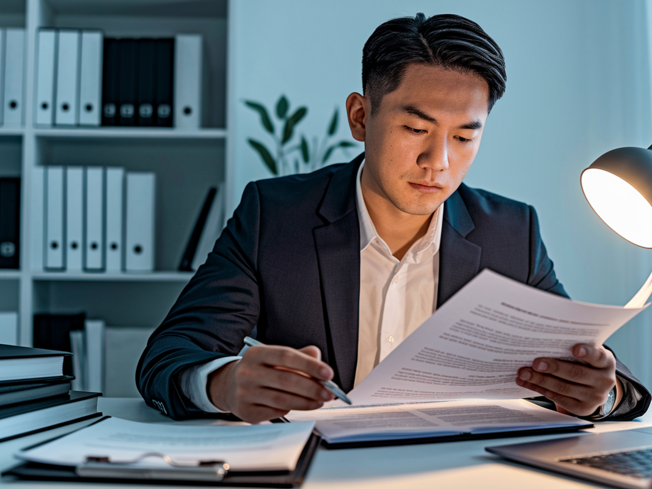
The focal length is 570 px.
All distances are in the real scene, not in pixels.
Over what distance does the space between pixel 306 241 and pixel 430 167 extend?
307mm

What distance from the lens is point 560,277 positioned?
2.49 meters

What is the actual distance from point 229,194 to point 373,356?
1044 mm

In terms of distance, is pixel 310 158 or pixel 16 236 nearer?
pixel 16 236

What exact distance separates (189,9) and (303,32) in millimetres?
507

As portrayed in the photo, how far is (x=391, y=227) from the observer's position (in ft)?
4.28

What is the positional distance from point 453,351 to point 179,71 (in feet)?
5.64

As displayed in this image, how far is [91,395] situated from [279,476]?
1.46 ft

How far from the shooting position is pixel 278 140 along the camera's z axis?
8.06 feet

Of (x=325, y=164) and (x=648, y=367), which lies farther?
(x=325, y=164)

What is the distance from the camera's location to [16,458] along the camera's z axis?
1.78 ft

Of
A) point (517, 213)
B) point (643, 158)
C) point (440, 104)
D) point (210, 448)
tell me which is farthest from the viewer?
point (517, 213)

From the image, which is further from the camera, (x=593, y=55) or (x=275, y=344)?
(x=593, y=55)

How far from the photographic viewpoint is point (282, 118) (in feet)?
7.57

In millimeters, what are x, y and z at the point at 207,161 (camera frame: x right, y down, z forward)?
(-489, -342, 2380)

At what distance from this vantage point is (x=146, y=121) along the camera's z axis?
209 cm

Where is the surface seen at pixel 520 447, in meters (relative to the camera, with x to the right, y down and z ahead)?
(0.22, 0.23, 0.64)

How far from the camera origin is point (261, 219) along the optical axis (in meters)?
1.25

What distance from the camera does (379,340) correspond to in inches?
47.8

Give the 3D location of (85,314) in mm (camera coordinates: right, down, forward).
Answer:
(-939, 274, 2268)

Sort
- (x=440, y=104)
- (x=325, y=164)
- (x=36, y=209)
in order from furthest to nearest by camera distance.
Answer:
(x=325, y=164), (x=36, y=209), (x=440, y=104)

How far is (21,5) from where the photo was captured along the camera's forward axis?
2272 millimetres

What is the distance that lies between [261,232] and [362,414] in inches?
21.4
